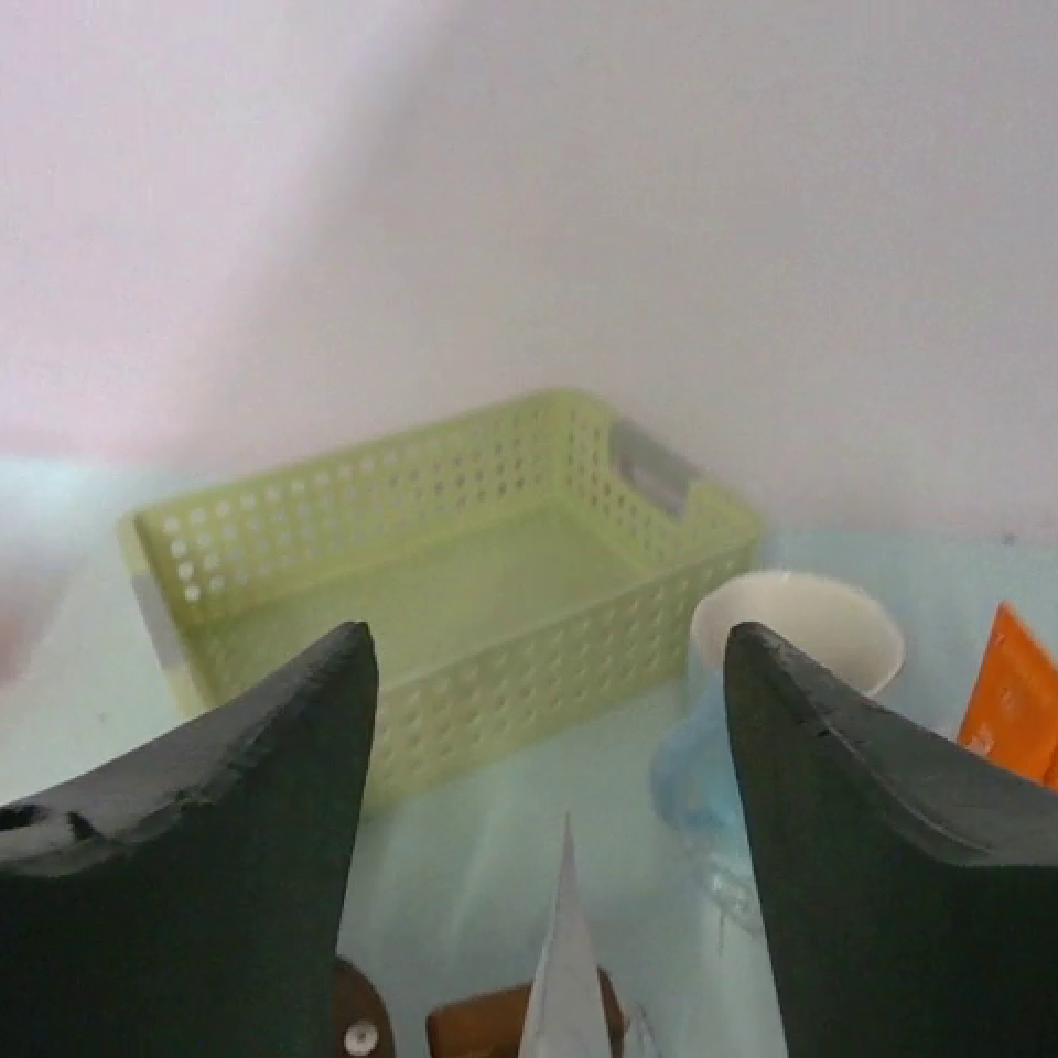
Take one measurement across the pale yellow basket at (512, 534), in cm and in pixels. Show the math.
Real size ~ 29.4 cm
Edges: (173, 684), (750, 511)
Size in the image = sqrt((750 - 173)**2 + (684 - 511)**2) = 602 px
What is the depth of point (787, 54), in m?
0.510
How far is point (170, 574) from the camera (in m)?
0.538
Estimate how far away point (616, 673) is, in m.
0.487
